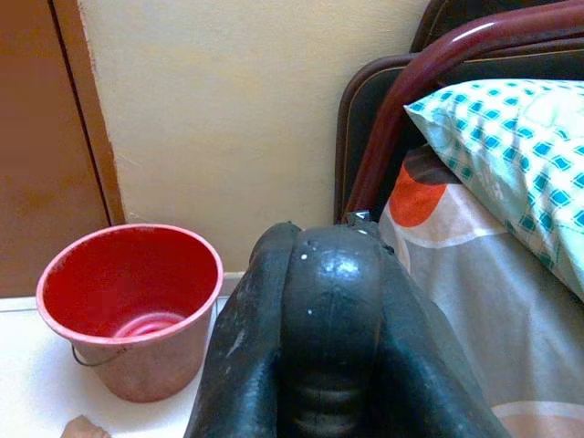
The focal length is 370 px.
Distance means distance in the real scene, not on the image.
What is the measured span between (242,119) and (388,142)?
254 mm

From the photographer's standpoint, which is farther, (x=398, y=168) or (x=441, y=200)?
(x=398, y=168)

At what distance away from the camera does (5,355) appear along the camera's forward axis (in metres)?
0.764

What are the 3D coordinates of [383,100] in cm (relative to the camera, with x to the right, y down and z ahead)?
(13.9, -17.5, 56.3)

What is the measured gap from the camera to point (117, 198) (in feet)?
2.385

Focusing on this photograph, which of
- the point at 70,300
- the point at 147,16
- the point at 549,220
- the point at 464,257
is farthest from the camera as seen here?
the point at 70,300

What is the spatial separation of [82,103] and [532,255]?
26.45 inches

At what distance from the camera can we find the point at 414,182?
20.83 inches

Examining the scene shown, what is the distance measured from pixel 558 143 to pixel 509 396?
10.13 inches

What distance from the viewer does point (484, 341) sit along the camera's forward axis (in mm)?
395

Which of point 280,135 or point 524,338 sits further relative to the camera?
point 280,135

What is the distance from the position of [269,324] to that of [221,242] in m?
0.785

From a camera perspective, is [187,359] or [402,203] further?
[187,359]

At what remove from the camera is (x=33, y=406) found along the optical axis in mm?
703

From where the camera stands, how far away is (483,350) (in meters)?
0.394

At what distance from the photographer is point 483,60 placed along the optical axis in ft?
1.697

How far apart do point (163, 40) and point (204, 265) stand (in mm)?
400

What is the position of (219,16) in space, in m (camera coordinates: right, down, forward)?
(-0.108, -0.293, 0.541)

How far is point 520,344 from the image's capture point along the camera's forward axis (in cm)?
35.4

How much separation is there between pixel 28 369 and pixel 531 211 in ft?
3.035

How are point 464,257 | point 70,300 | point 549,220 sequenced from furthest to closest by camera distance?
point 70,300 > point 464,257 > point 549,220

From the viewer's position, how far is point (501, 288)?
15.09 inches

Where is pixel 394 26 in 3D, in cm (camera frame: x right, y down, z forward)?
(16.2, -30.0, 58.2)
